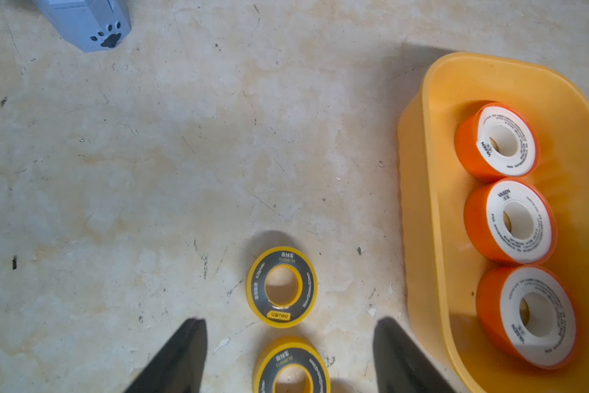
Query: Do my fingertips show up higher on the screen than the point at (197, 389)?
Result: Yes.
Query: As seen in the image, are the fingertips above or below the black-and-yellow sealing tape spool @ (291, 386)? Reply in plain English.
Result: The fingertips appear above the black-and-yellow sealing tape spool @ (291, 386) in the image.
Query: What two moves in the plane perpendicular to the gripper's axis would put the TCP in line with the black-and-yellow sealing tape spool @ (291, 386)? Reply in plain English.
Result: It's 0.3 centimeters to the left and 14.4 centimeters down.
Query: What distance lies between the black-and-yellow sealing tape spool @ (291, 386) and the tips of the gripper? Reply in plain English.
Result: I estimate 15.6 centimeters.
